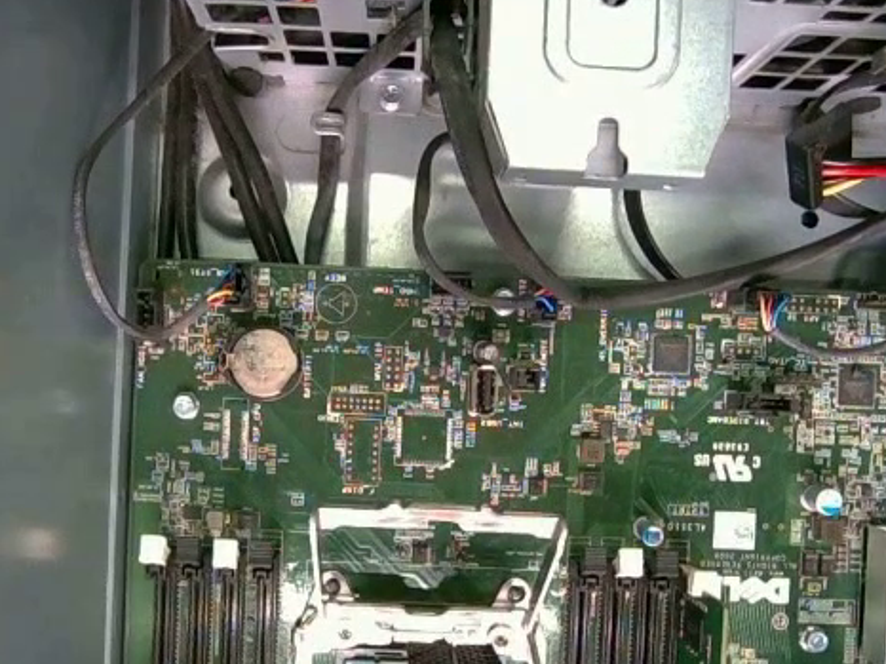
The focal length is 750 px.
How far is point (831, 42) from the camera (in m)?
0.201
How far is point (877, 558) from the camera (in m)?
0.223
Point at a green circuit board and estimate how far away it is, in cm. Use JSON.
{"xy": [664, 419], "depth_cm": 22.9}
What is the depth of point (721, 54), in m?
0.146
